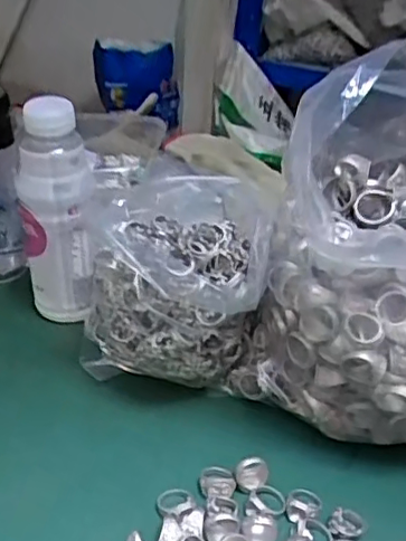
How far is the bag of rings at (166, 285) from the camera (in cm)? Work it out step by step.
Edge pixels: (173, 156), (173, 383)
Actual size ≈ 18.6 cm
Size in pixels = 383 - 156 = 227 px
Focal length ≈ 650 px
Depth = focal length · actual size / size in pixels = 650 · 18.6 / 227 = 53.3 cm
